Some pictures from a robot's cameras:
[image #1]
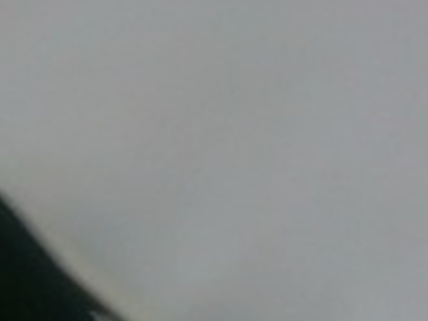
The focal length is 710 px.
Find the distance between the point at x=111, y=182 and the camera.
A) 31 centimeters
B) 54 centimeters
A)
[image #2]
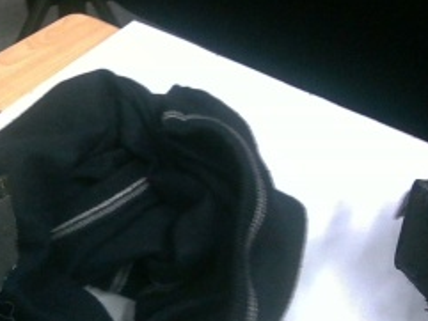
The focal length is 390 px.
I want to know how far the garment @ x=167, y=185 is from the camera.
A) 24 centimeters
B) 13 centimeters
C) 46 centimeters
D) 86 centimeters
A)
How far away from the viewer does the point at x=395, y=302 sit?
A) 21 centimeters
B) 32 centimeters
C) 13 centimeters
B)
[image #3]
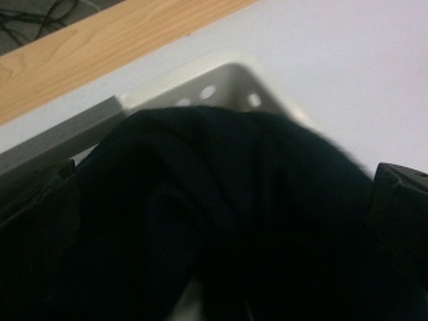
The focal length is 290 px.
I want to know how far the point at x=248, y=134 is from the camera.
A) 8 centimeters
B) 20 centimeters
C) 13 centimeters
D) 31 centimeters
C)
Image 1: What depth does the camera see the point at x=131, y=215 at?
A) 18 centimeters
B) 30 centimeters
B)
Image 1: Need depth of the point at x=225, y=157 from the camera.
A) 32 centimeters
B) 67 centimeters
A)
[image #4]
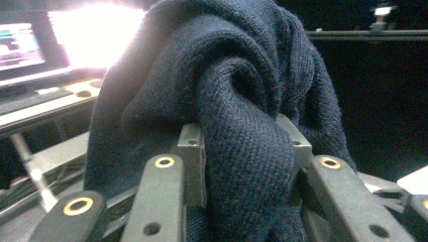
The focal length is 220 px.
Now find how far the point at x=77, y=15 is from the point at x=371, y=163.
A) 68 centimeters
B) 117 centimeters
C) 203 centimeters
C)
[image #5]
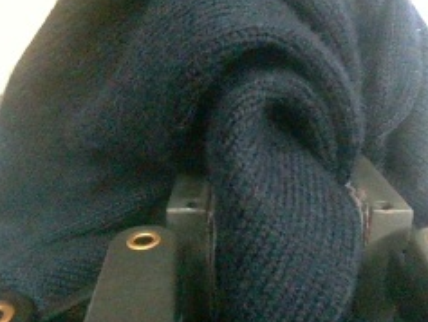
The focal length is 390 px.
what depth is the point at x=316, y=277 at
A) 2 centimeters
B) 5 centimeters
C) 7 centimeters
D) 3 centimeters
C)
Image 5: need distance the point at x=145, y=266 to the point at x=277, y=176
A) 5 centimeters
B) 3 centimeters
B)
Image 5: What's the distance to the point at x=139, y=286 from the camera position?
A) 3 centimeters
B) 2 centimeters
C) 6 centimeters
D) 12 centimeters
C)
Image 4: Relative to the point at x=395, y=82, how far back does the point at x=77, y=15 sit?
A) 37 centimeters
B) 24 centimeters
A)
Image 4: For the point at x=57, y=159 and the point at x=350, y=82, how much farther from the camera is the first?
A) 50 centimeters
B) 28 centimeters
B)
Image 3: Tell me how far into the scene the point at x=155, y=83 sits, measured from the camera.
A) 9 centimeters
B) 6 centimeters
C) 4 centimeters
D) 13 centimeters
D)
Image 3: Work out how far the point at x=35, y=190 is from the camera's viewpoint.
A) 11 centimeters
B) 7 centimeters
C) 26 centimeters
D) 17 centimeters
B)
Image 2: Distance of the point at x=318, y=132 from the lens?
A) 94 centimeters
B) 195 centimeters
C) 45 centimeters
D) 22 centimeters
C)
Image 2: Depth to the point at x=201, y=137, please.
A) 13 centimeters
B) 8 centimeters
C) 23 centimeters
C)
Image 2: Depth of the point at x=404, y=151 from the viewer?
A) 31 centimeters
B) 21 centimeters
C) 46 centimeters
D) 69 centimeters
C)
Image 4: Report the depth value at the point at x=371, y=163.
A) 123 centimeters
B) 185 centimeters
A)
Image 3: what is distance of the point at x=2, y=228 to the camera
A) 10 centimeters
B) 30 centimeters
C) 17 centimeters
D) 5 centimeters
D)
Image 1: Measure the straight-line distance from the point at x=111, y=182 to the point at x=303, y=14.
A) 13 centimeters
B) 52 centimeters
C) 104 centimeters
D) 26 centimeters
A)
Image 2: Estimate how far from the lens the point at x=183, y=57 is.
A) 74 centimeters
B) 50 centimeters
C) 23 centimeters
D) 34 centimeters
B)
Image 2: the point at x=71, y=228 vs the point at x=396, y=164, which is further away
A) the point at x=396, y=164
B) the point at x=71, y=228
A)
